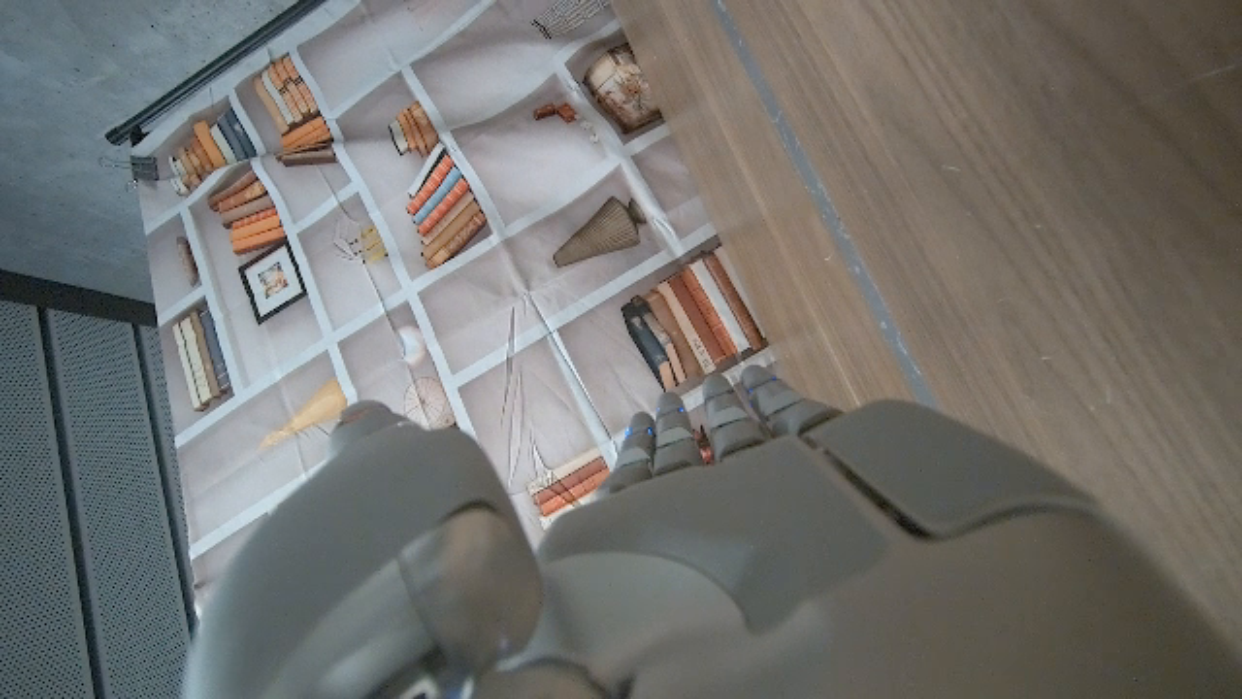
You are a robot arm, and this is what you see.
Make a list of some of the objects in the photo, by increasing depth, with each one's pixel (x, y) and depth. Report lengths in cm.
1. bookshelf print curtain: [530, 352], 57.9 cm
2. black curtain rod: [132, 131], 81.0 cm
3. grey perforated panel: [138, 620], 104.9 cm

